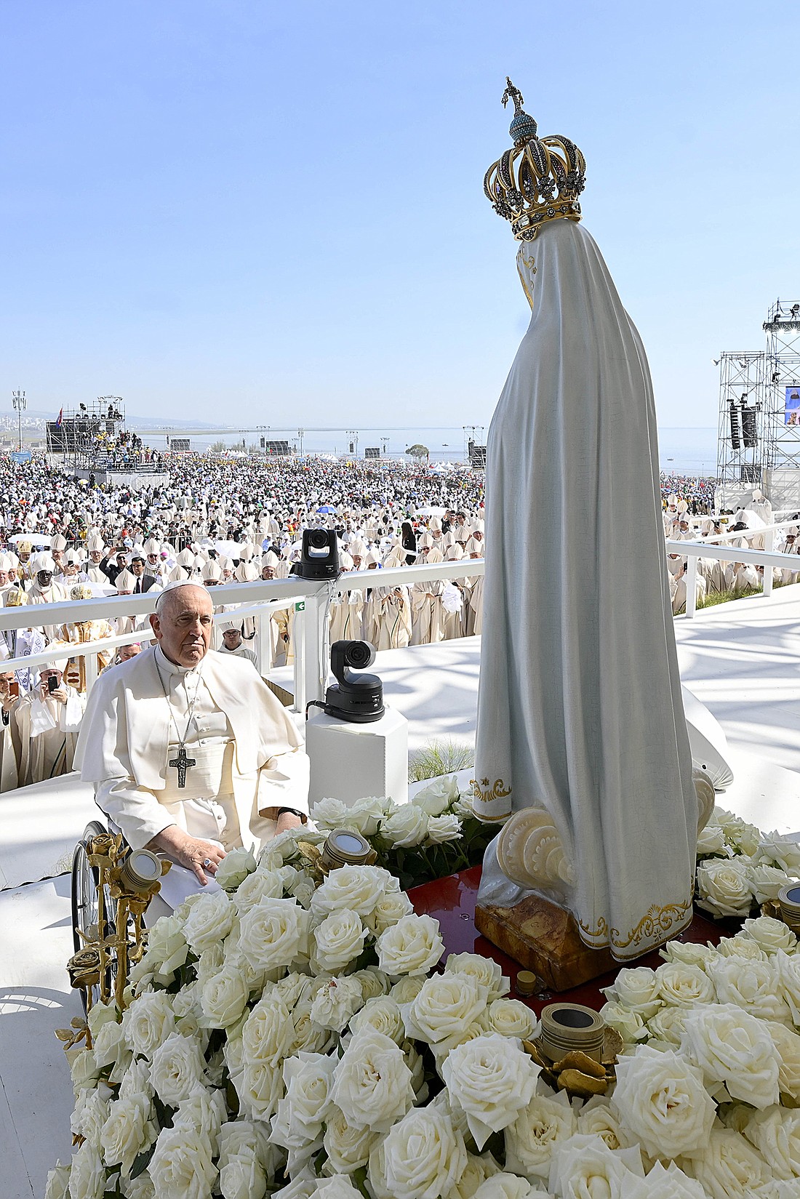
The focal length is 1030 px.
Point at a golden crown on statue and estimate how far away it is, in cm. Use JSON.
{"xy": [534, 175], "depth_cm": 172.1}
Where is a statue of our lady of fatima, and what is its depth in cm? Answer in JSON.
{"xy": [576, 590], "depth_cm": 164.8}
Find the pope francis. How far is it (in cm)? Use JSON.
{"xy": [191, 744], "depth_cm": 263.5}
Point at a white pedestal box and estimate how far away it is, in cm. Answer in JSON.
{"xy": [358, 758], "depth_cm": 299.2}
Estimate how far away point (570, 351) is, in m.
1.641
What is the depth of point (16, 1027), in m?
2.427
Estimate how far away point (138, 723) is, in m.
2.572
